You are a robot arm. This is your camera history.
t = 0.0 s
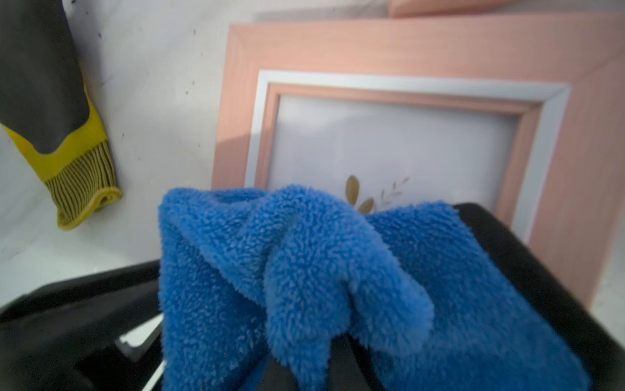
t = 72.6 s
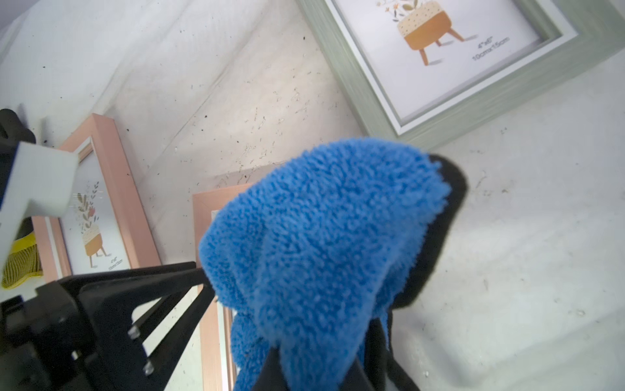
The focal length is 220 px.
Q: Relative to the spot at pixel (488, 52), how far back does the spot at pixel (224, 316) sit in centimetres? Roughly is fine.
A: That's about 5 cm.
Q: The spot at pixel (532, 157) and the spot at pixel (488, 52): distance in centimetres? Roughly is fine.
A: That's roughly 7 cm.
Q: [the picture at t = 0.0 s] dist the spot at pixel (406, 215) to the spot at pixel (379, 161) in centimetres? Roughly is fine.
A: The distance is about 3 cm.
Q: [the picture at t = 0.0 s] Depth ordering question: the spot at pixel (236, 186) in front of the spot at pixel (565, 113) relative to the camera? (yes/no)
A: No
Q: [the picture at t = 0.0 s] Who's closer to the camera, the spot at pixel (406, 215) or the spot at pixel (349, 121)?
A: The spot at pixel (406, 215), I think.
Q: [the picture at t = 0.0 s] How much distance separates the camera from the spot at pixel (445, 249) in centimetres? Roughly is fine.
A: The spot at pixel (445, 249) sits about 8 cm away.
